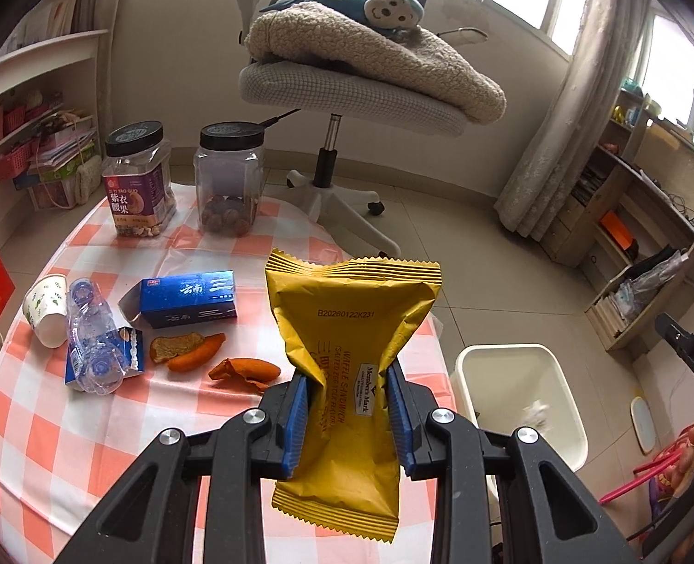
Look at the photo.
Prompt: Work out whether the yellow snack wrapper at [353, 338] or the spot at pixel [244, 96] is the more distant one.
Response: the spot at pixel [244, 96]

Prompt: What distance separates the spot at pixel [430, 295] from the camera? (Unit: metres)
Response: 0.113 m

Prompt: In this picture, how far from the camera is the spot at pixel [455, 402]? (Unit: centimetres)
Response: 30.6 cm

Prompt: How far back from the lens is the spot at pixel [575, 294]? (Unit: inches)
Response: 43.8 in

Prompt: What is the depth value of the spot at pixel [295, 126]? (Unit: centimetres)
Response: 110.8 cm

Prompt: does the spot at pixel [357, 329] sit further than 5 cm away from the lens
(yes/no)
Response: yes

